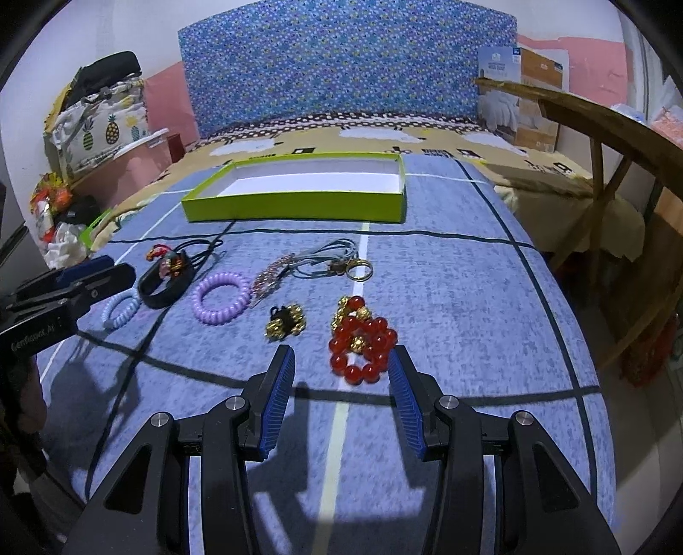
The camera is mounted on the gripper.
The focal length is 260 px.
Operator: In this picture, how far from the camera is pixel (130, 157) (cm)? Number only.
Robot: 74.2
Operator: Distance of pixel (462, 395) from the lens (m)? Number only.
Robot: 0.127
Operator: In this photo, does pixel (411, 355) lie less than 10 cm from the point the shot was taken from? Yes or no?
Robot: No.
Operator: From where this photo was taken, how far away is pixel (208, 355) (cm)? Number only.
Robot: 15.5
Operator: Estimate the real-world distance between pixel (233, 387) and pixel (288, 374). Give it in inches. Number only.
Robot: 2.2
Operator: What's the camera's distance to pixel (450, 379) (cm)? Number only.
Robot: 13.5
